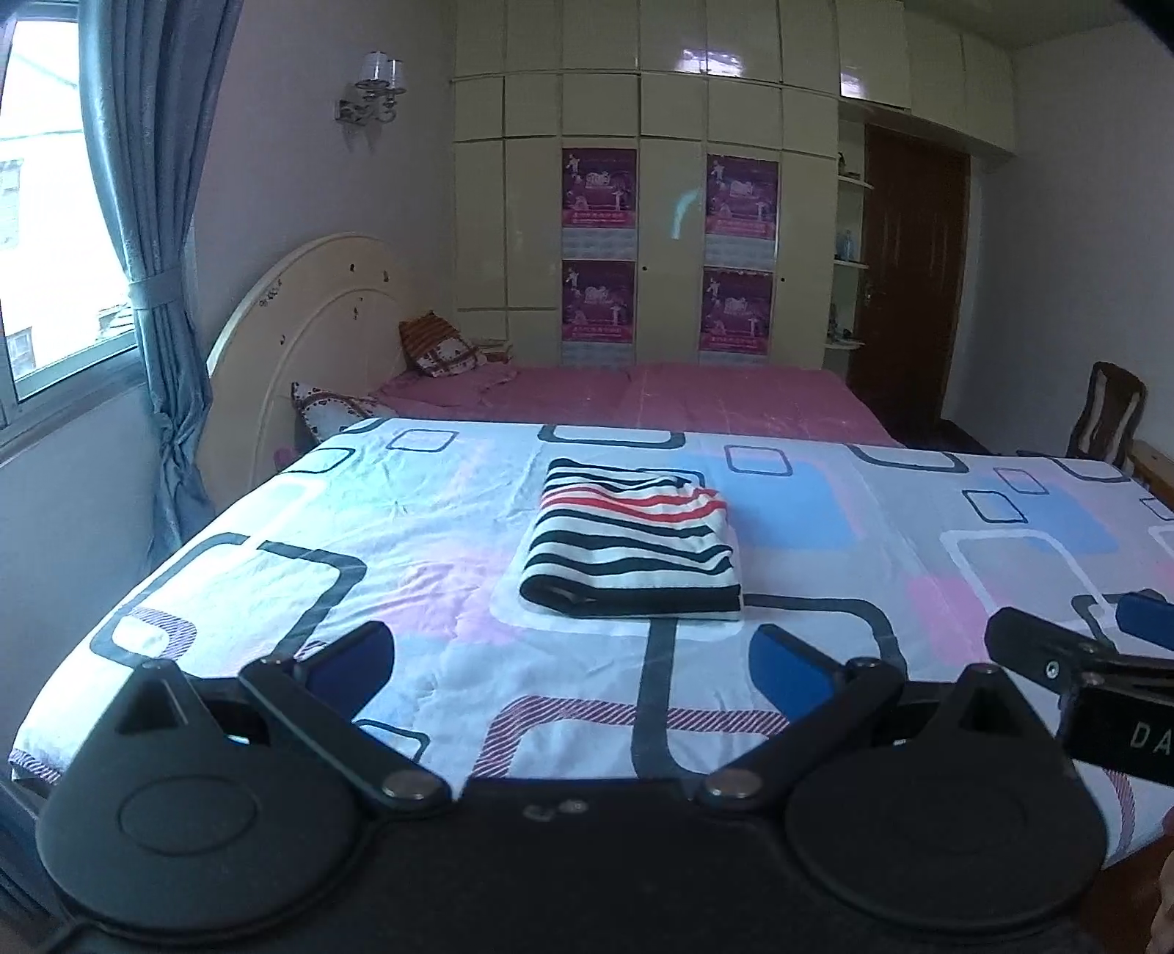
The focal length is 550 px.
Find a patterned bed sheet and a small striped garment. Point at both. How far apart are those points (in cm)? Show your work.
Patterned bed sheet: at (367, 528), depth ≈ 62.9 cm
Small striped garment: at (634, 543), depth ≈ 52.8 cm
Difference in the image plane ≈ 30.9 cm
Depth difference = 62.9 − 52.8 = 10.1 cm
Distance = √(difference in the image plane² + depth difference²) = √(30.9² + 10.1²) = 32.5 cm
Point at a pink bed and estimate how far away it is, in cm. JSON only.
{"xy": [662, 395], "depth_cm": 187.0}
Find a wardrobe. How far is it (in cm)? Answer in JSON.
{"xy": [662, 220], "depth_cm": 247.6}
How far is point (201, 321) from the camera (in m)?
1.03
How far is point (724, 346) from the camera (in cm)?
274.8
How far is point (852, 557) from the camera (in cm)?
58.0
